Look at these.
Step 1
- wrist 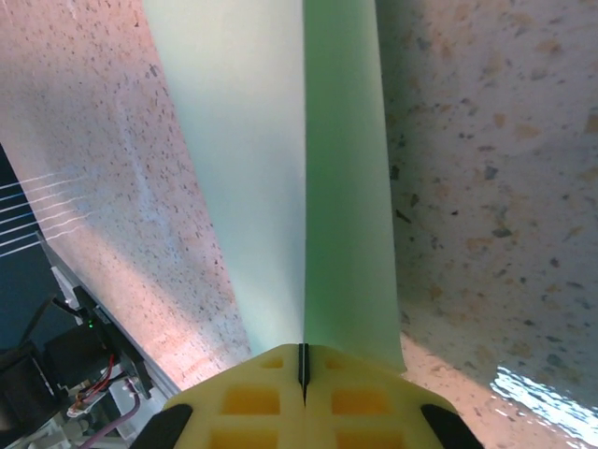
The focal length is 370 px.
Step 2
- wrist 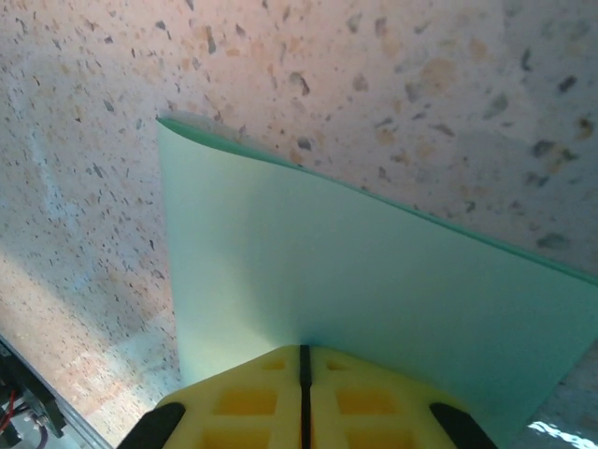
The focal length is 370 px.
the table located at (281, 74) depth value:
6.5cm
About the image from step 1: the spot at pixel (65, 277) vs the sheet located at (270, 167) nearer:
the sheet located at (270, 167)
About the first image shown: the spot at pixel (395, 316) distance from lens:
9.2cm
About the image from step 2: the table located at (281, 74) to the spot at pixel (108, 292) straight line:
13.2cm
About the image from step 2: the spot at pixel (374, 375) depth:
7.1cm
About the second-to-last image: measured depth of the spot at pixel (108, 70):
16.4cm
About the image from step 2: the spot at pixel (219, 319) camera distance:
10.8cm
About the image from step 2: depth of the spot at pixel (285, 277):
8.4cm
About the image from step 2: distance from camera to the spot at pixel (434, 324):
6.7cm
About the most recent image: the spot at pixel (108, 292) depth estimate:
15.6cm
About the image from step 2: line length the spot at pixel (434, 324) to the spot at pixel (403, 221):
2.1cm
